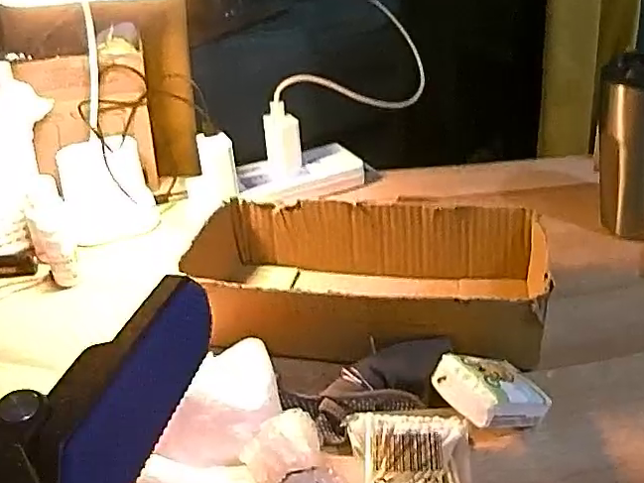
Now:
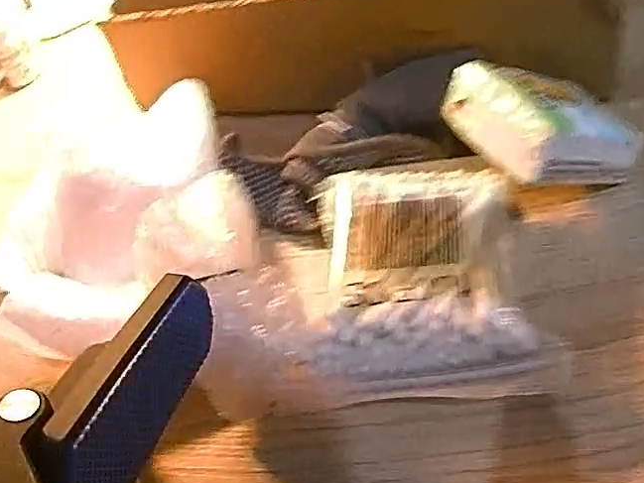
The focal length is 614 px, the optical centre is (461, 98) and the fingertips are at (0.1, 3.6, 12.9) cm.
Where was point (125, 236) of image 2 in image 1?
[217, 437]
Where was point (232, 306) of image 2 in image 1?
out of view
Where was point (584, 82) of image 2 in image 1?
[517, 363]
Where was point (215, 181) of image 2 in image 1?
[296, 417]
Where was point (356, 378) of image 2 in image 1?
out of view
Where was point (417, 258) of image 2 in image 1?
[415, 466]
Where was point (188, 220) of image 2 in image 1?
[286, 438]
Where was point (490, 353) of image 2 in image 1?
out of view
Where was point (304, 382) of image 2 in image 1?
out of view
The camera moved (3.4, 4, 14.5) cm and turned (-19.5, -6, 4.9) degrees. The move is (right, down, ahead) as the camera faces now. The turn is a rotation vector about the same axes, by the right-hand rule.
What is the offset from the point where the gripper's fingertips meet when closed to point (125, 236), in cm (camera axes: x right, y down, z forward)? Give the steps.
Same point in image 1: (217, 437)
Lens distortion: large, but it has little effect on this depth
Corrected for the turn = (217, 437) rotated by (19.5, 6, -4.9) degrees = (329, 207)
Parallax in x = 329 - 125 = 204 px
Pixels from centre = 329 - 461 = -132 px
Depth = (focal length * move right - pixels from centre * move ahead) / parallax = (614 * 3.4 - (-132) * 14.5) / 204 = (2087.6 - (-1914)) / 204 = 4001.6 / 204 = 19.6 cm
Right of the camera: about -12.3 cm
Down from the camera: about 5.0 cm
Offset = (right, down, depth) - fingertips = (-12.3, 5.0, 19.6) - (0.1, 3.6, 12.9) = (-12.4, 1.4, 6.7) cm
Between the fingers? no
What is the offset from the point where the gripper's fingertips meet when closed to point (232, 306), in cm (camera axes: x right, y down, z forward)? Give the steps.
Same point in image 1: out of view, so can't triangulate
Depth: about 15.3 cm
Right of the camera: about -6.3 cm
Down from the camera: about 5.7 cm
Offset = (right, down, depth) - fingertips = (-6.3, 5.7, 15.3) - (0.1, 3.6, 12.9) = (-6.4, 2.1, 2.4) cm
Between the fingers? no
